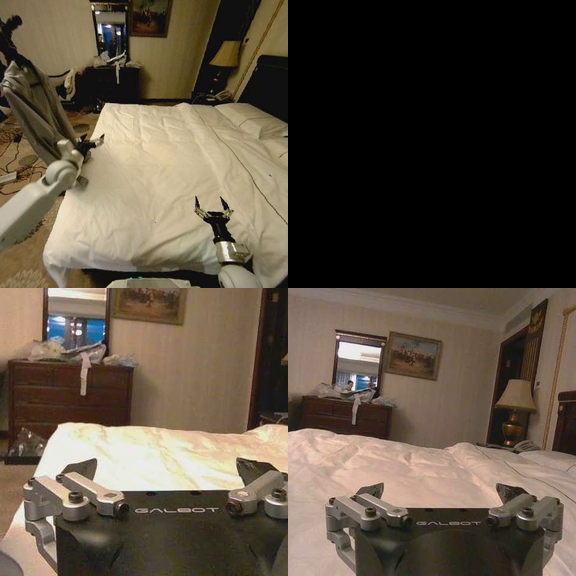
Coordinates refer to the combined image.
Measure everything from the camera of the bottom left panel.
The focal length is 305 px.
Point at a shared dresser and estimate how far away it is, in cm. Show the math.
Pixel: (69, 394)
Edge pixels: (8, 404), (130, 404)
Size in pixels = 130 - 8 = 122 px
Physical size ≈ 116.7 cm
Distance = focal length · physical size / size in pixels = 305 · 116.7 / 122 = 291.8 cm
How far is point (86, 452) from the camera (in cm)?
116.8
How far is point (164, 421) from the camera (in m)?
3.735
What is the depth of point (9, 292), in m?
3.204
